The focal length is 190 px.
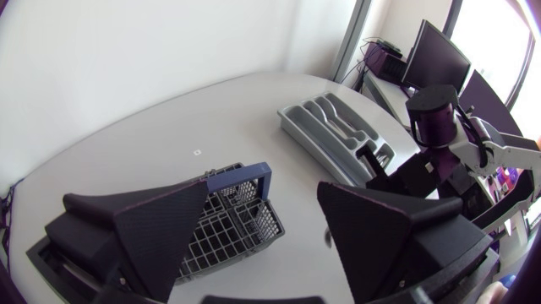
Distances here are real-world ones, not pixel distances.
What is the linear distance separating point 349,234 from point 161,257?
8.6 centimetres

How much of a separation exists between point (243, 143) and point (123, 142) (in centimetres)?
36.0

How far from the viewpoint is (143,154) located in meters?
0.44

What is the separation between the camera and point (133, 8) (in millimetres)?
336

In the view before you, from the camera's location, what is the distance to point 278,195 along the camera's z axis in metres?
0.43

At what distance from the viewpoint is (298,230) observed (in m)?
0.38

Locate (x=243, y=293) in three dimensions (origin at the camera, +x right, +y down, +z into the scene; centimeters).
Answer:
(-3.7, 29.1, 27.0)

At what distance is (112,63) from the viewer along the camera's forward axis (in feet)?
1.30

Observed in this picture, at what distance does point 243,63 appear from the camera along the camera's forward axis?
762mm

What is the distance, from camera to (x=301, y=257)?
0.34m

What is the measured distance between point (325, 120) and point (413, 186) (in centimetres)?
47.3

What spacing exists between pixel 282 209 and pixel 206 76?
21.46 inches

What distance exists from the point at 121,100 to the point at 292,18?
771 mm

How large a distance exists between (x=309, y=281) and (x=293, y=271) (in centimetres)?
4.2

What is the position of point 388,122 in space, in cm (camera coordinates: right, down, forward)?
(57.5, -6.8, 74.0)

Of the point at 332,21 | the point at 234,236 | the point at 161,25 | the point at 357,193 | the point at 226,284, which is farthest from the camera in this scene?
the point at 332,21

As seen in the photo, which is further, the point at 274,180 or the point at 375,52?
the point at 375,52

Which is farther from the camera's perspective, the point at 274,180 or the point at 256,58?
the point at 256,58

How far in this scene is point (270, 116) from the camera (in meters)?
0.62

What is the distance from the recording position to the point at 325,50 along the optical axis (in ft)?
3.61

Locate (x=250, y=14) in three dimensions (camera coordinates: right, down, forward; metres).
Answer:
(-0.045, -0.461, 0.611)

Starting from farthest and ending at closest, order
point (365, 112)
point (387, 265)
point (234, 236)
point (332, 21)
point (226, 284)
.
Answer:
point (332, 21) → point (365, 112) → point (226, 284) → point (234, 236) → point (387, 265)

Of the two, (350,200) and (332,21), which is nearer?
(350,200)
